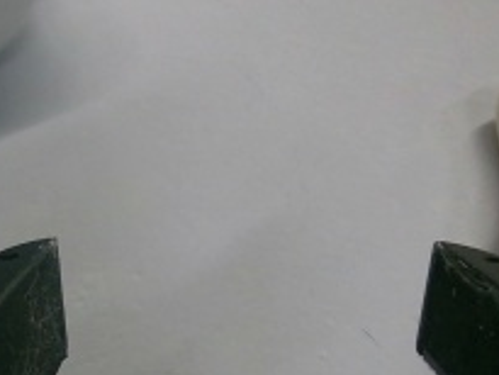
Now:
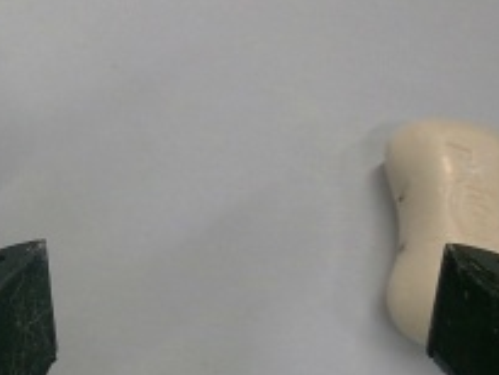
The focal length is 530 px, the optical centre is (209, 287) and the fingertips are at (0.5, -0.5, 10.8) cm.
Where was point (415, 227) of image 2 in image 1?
out of view
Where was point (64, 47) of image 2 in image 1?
out of view
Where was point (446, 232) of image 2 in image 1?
out of view
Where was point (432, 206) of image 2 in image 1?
out of view
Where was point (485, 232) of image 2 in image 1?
out of view
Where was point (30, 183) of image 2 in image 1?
[131, 95]
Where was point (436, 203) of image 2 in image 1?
out of view
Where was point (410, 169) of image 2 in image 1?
out of view
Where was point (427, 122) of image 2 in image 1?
out of view
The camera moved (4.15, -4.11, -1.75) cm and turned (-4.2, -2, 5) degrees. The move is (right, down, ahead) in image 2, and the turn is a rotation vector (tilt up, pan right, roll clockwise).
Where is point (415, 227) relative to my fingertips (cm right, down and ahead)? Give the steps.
In image 1: out of view, so can't triangulate
Depth by eye ≈ 19.2 cm
Right of the camera = (x − centre x) × depth / focal length = (415 − 209) × 19.2 / 530 = 7.5 cm
Down from the camera = (y − centre y) × depth / focal length = (227 − 287) × 19.2 / 530 = -2.2 cm
Offset = (right, down, depth) − fingertips = (7.5, -2.2, 19.2) − (0.5, -0.5, 10.8) = (7.0, -1.7, 8.4) cm
If I closed now, would that point be between the fingertips? no
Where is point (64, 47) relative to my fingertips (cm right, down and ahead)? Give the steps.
In image 1: out of view, so can't triangulate
Depth by eye ≈ 23.0 cm
Right of the camera = (x − centre x) × depth / focal length = (64 − 209) × 23.0 / 530 = -6.3 cm
Down from the camera = (y − centre y) × depth / focal length = (47 − 287) × 23.0 / 530 = -10.4 cm
Offset = (right, down, depth) − fingertips = (-6.3, -10.4, 23.0) − (0.5, -0.5, 10.8) = (-6.8, -9.9, 12.2) cm
If I closed now, would that point be between the fingertips? no
